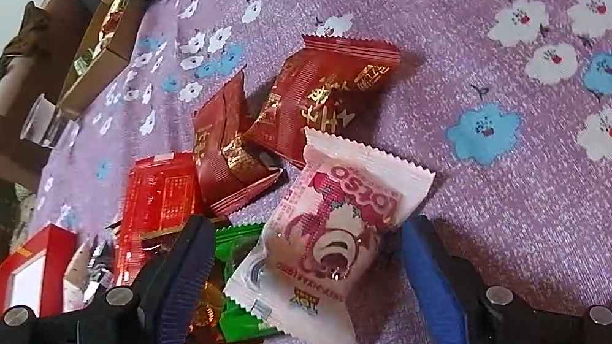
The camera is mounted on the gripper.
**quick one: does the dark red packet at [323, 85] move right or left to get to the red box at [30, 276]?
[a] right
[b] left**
b

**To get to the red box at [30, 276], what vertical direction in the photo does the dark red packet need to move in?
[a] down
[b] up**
a

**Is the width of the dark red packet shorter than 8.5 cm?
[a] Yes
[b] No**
a

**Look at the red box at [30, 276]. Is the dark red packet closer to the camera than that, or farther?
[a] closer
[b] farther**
a

